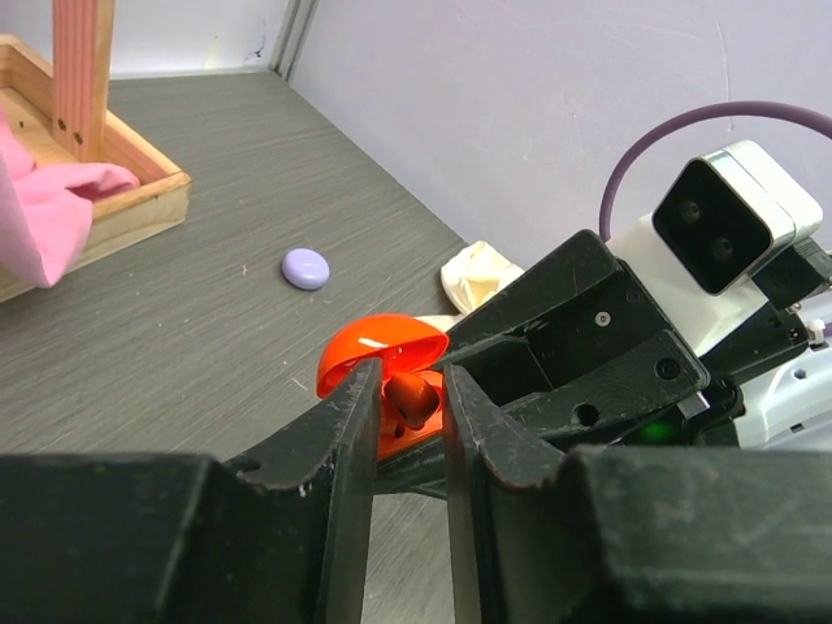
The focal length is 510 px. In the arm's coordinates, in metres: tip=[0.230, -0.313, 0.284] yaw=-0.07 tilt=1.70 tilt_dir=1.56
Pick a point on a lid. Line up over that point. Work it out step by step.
Lid: at (408, 345)
Where the gripper would land: (397, 386)
Gap right in the image ~ -0.001 m
Gap up in the image ~ 0.011 m
Image right, in the arm's axes = (cos(yaw), sin(yaw)) = (cos(-0.07), sin(-0.07)) = (0.998, -0.070)
Image up, in the arm's axes = (-sin(yaw), cos(yaw)) = (0.070, 0.998)
Move = gap right * image right + gap up * image up = -0.001 * (0.998, -0.070) + 0.011 * (0.070, 0.998) = (0.000, 0.011) m
Target = tip + move = (0.230, -0.313) + (0.000, 0.011) = (0.230, -0.302) m
Length of the move = sqrt(0.000**2 + 0.011**2) = 0.011 m
Lined up to begin with (within 0.02 m)? 0.011 < 0.02, so yes
